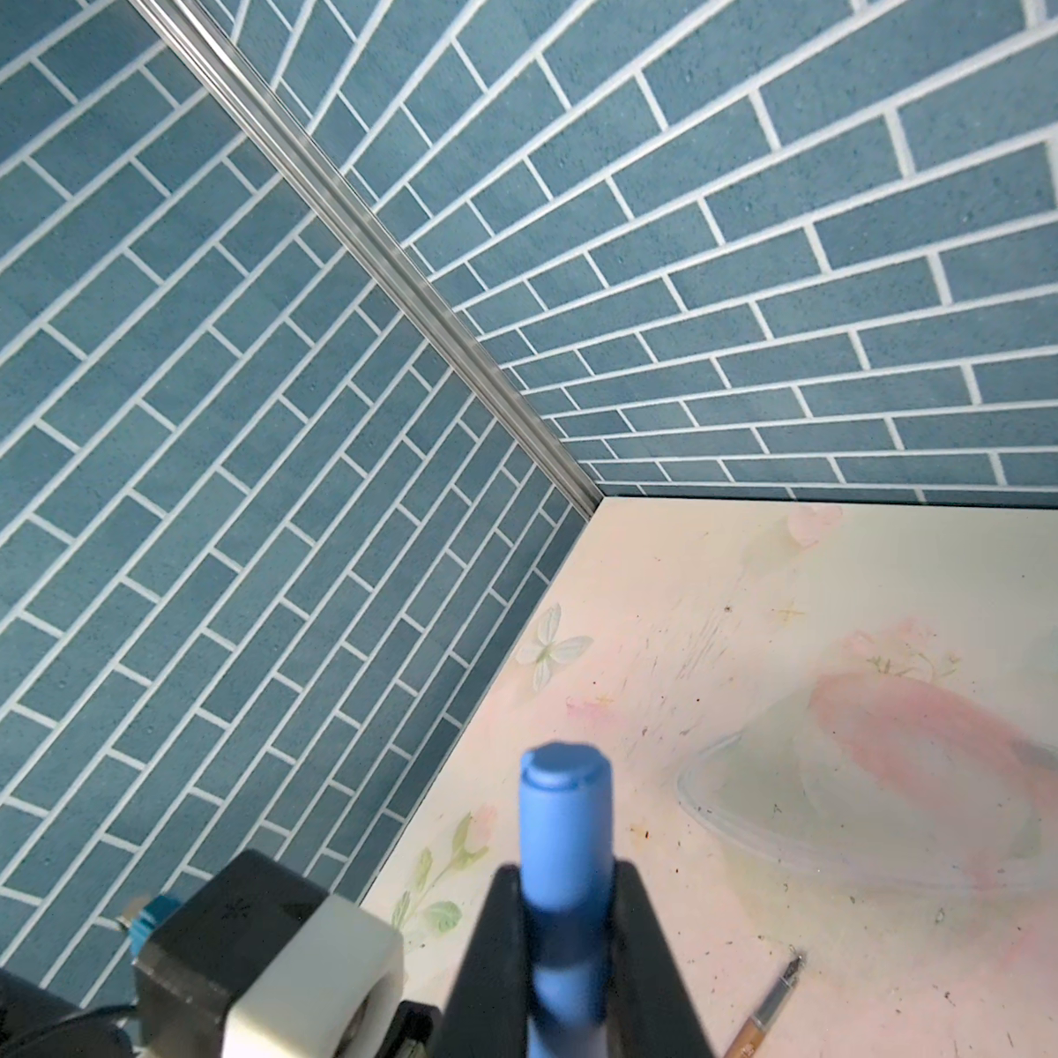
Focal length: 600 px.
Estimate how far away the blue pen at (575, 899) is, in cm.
8.2
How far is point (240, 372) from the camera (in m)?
0.591
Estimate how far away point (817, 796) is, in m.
0.423
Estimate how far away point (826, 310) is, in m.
0.422
